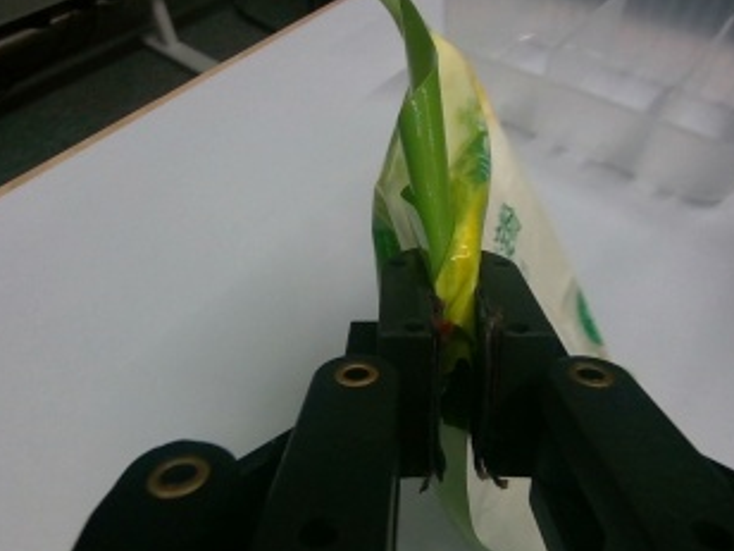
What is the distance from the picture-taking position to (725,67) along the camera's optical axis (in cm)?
36.6

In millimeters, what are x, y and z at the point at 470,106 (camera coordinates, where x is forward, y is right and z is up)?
(111, 23, 37)

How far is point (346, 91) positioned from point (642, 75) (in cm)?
23.8

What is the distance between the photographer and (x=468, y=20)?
38.7 centimetres

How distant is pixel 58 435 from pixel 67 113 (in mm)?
1660

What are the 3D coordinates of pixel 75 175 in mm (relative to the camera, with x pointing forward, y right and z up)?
(378, -207, 71)

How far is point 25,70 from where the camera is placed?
1.787 meters

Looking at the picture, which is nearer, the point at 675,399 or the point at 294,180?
the point at 675,399

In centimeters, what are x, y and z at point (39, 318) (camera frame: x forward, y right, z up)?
(30.1, -18.5, -2.4)

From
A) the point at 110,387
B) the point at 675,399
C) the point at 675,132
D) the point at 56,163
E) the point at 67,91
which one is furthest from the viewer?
the point at 67,91

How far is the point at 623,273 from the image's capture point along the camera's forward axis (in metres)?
0.291

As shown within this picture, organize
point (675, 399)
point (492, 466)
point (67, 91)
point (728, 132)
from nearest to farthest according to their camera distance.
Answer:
point (492, 466) → point (675, 399) → point (728, 132) → point (67, 91)

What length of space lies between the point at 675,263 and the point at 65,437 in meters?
0.338

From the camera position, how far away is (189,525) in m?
0.051

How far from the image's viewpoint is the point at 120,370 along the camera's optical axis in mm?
276

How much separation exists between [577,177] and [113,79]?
1.769 meters

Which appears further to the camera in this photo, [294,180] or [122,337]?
[294,180]

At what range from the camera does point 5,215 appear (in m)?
0.357

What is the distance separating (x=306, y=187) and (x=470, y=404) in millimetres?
286

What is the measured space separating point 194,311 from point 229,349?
1.40 inches

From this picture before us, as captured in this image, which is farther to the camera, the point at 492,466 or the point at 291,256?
the point at 291,256

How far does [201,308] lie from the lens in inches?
11.70

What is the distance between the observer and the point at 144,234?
33.7cm
